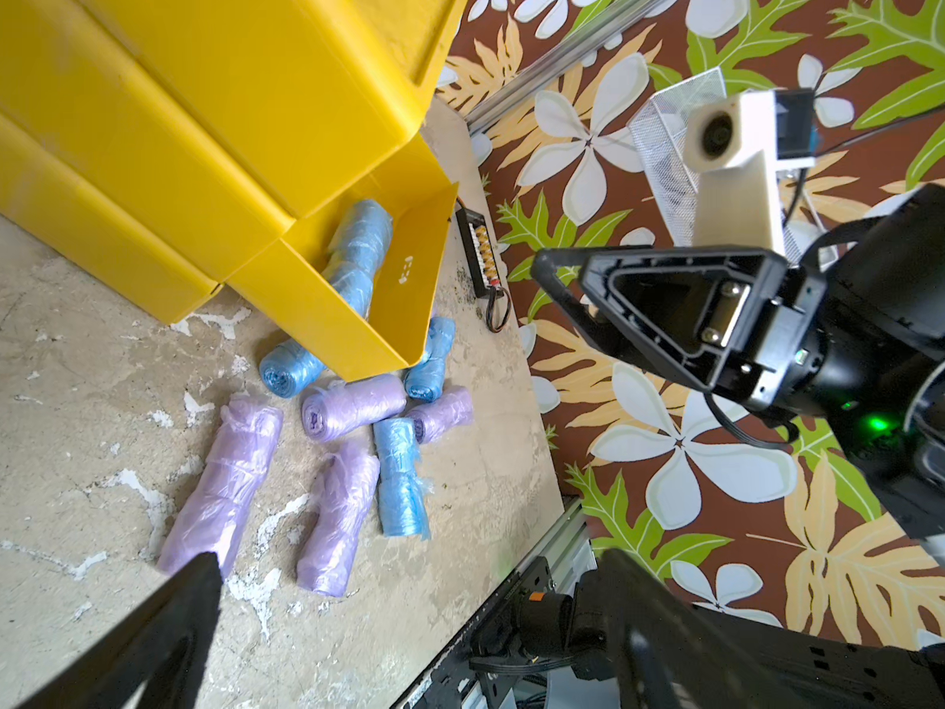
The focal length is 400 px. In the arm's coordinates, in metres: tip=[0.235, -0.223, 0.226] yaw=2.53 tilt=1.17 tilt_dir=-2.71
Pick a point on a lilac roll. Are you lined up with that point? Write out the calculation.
Lilac roll: at (354, 466)
Going straight down, the gripper lands at: (121, 563)
Error right in the image ≈ 0.135 m
Error up in the image ≈ 0.064 m
Image right, in the arm's axes = (cos(yaw), sin(yaw)) = (cos(2.53), sin(2.53)) = (-0.819, 0.574)
Image up, in the arm's axes = (-sin(yaw), cos(yaw)) = (-0.574, -0.819)
Move = error right × image right + error up × image up = 0.135 × (-0.819, 0.574) + 0.064 × (-0.574, -0.819) = (-0.147, 0.025) m
New position = tip + move = (0.235, -0.223) + (-0.147, 0.025) = (0.088, -0.198) m
Distance to move = √((-0.147)² + 0.025²) = 0.149 m
Lined up (within 0.02 m)? 0.149 ≥ 0.02, so no
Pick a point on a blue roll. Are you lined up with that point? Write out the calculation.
Blue roll: at (424, 377)
Going straight down, the gripper lands at: (121, 563)
Error right in the image ≈ 0.228 m
Error up in the image ≈ 0.165 m
Image right, in the arm's axes = (cos(yaw), sin(yaw)) = (cos(2.53), sin(2.53)) = (-0.819, 0.574)
Image up, in the arm's axes = (-sin(yaw), cos(yaw)) = (-0.574, -0.819)
Move = error right × image right + error up × image up = 0.228 × (-0.819, 0.574) + 0.165 × (-0.574, -0.819) = (-0.281, -0.004) m
New position = tip + move = (0.235, -0.223) + (-0.281, -0.004) = (-0.046, -0.227) m
Distance to move = √((-0.281)² + (-0.004)²) = 0.281 m
Lined up (within 0.02 m)? 0.281 ≥ 0.02, so no
